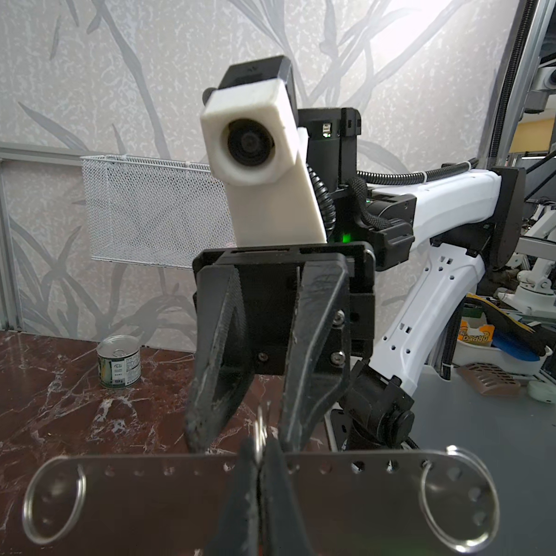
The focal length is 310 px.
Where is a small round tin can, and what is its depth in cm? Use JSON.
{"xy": [119, 348], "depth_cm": 57.6}
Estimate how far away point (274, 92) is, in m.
0.113
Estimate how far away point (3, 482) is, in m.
0.393
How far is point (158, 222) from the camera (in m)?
0.674
